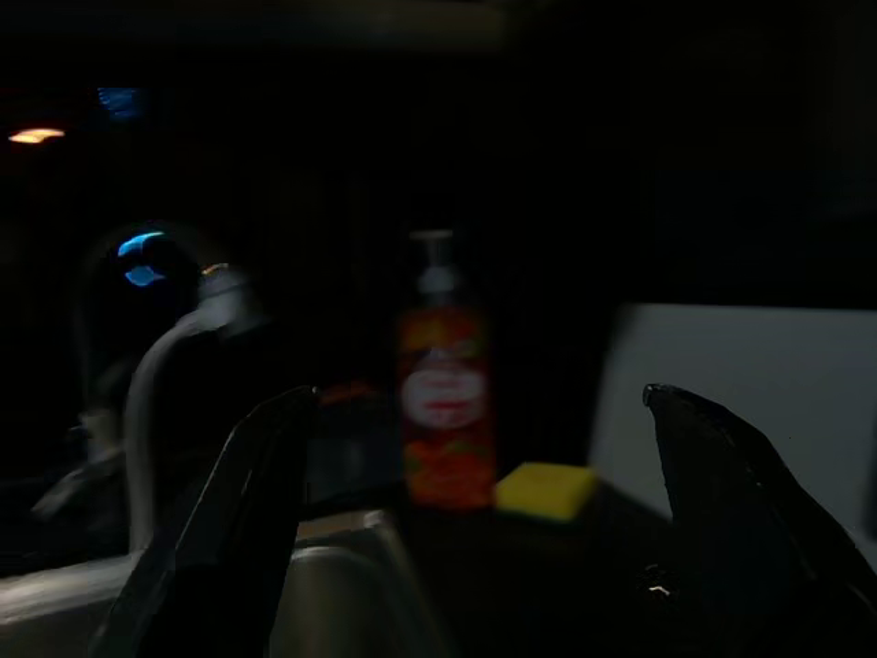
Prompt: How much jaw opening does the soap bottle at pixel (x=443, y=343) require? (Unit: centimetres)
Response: 8.1

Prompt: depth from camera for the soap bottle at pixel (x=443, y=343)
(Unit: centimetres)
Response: 49.9

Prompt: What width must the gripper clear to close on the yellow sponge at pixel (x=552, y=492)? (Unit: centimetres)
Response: 8.3

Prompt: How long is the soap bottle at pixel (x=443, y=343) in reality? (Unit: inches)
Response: 10.4

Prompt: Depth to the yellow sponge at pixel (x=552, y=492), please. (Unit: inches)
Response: 19.4

